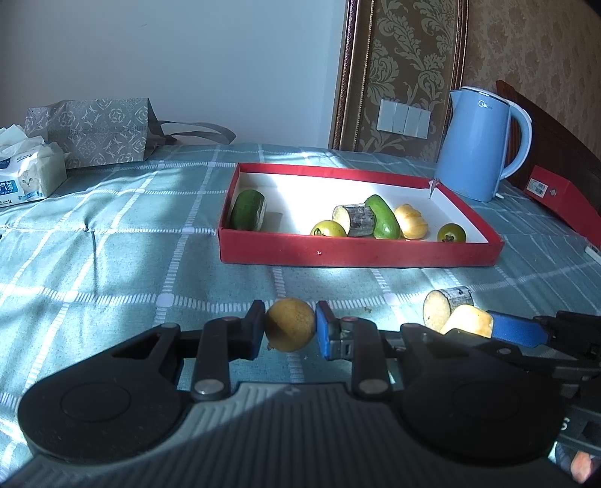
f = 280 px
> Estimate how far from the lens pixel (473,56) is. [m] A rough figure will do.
0.65m
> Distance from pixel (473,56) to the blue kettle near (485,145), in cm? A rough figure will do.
53cm
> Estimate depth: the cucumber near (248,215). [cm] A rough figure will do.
26cm
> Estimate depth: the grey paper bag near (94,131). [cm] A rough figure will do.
39cm
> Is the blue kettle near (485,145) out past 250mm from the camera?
yes
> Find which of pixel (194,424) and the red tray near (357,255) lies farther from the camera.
the red tray near (357,255)
